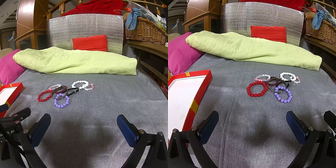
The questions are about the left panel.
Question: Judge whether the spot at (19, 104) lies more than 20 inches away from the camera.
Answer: No

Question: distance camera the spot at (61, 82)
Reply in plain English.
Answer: 14.1 inches.

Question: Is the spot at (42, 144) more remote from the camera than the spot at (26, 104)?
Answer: No

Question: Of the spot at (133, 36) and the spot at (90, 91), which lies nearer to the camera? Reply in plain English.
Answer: The spot at (90, 91) is in front.

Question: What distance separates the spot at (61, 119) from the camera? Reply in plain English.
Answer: Looks like 7.5 inches.

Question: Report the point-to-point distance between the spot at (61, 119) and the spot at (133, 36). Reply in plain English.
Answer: Roughly 29.6 inches.

